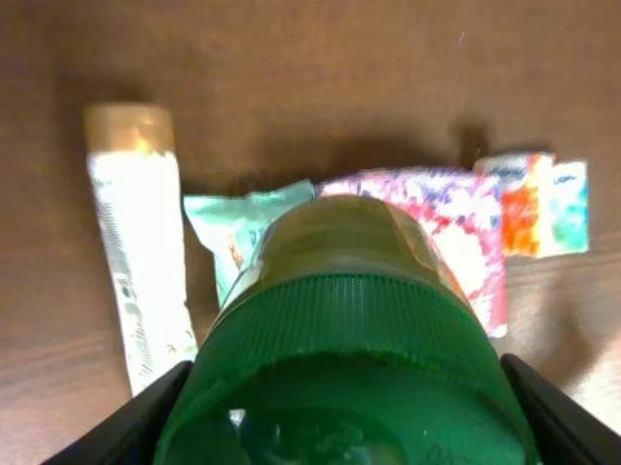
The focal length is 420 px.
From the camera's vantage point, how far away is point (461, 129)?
327 millimetres

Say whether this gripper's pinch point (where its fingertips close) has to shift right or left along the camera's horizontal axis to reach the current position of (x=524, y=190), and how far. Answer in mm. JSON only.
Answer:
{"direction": "right", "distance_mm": 148}

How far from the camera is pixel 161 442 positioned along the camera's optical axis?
2.92 inches

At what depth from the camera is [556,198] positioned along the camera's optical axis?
313 mm

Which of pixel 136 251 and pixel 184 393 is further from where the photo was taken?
pixel 136 251

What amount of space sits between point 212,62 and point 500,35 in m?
0.22

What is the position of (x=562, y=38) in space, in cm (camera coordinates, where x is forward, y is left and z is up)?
(33.1, -21.1, 16.4)

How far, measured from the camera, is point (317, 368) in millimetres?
64

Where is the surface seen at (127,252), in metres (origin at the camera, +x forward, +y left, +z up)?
(0.257, 0.107, -0.012)

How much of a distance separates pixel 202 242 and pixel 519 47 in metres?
0.29

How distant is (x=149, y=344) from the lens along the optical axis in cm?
27.0

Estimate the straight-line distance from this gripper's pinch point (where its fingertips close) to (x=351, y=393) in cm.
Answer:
3.2

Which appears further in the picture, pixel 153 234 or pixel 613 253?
pixel 613 253

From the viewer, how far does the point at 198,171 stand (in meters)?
0.30

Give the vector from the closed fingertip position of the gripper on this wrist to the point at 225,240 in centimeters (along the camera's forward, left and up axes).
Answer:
(17.9, 6.1, 2.9)

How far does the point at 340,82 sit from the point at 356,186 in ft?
0.32

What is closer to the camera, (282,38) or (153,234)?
(153,234)

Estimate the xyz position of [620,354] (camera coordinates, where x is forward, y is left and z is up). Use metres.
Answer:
(0.384, -0.306, -0.121)

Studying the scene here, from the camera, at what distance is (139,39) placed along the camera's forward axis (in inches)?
11.17

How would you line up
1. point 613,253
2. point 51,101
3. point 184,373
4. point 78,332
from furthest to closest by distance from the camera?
point 613,253 > point 78,332 > point 51,101 > point 184,373

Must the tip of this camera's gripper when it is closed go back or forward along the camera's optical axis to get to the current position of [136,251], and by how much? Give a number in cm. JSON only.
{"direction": "forward", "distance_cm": 16.1}

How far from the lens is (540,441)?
6.3 cm

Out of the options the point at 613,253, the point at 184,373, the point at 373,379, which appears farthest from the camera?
the point at 613,253

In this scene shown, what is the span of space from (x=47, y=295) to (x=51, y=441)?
0.342 feet

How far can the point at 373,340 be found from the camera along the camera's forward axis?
63mm

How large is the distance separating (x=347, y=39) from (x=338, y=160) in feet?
0.29

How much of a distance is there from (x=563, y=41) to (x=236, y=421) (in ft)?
1.30
